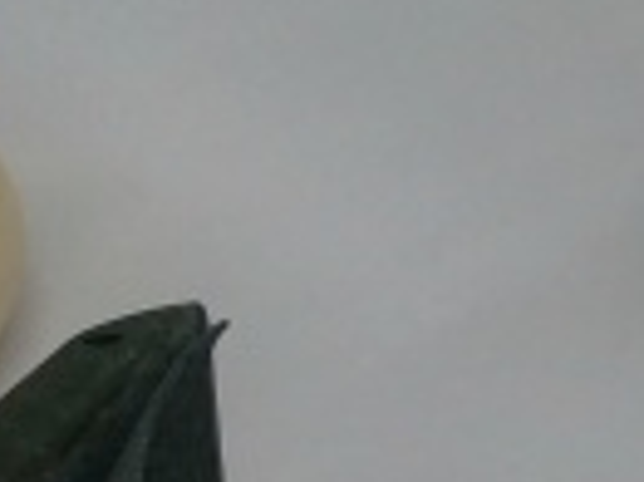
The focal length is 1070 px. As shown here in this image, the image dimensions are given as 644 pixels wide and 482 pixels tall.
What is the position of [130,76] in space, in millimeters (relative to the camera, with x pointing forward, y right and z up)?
(292, -47, 42)

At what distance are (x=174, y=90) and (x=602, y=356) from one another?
13.6 centimetres

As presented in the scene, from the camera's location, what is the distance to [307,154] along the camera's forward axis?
26.4 cm

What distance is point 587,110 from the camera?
28.6 cm

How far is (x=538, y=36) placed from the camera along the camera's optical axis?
31.8cm

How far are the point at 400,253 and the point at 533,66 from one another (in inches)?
3.83

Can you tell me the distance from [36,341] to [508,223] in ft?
0.34

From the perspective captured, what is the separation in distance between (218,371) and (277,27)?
0.463 feet

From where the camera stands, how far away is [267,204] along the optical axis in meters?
0.25

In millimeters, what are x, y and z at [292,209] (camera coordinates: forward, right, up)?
(246, -5, 7)

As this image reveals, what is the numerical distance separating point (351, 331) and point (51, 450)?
14.1 centimetres

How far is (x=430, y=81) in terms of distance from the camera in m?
0.30

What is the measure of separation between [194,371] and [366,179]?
0.17m

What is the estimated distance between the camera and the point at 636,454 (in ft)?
0.61

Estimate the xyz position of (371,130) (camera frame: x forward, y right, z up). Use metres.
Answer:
(0.273, 0.013, 0.028)

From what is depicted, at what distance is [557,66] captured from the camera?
11.96 inches

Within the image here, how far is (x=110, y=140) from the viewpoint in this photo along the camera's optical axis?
267 millimetres

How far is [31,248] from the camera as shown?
233 millimetres
